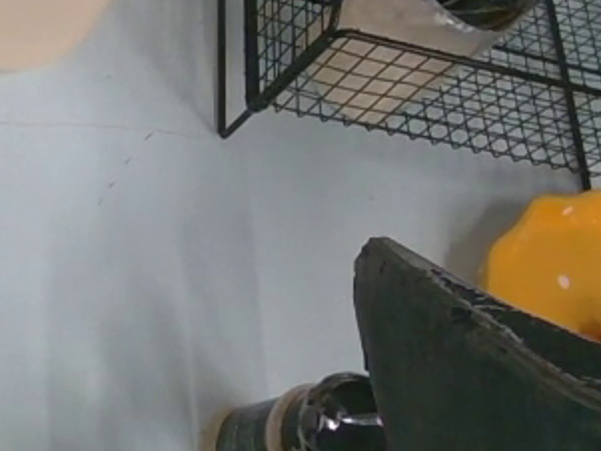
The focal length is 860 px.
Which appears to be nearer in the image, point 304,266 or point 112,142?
point 112,142

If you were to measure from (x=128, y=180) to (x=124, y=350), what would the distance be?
8.4 centimetres

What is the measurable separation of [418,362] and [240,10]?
1.278 ft

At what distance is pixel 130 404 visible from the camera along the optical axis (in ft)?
1.262

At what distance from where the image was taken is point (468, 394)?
111 mm

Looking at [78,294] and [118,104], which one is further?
[118,104]

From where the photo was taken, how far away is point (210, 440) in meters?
0.398

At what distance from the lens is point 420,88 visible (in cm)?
42.7

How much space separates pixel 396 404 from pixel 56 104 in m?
0.319

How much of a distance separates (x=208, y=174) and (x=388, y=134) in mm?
119

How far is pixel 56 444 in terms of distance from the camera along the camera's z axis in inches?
14.29

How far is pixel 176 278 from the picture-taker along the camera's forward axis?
0.415 m

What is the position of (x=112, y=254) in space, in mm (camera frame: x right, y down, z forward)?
(-89, 14, 403)

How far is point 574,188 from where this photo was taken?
567mm

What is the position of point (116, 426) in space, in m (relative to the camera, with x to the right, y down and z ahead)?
(-0.081, 0.089, 0.379)

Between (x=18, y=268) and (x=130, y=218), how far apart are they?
62mm

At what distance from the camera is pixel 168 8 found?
46.5 centimetres

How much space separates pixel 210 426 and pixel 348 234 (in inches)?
5.14

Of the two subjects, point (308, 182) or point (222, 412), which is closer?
point (222, 412)

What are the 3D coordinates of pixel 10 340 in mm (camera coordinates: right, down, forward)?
(-127, 51, 366)

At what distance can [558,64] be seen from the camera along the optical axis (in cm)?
58.5

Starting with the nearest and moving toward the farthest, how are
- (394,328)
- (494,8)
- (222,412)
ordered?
(394,328) < (494,8) < (222,412)

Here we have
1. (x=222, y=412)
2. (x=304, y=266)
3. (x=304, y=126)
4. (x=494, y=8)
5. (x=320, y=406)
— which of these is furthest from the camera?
(x=304, y=126)
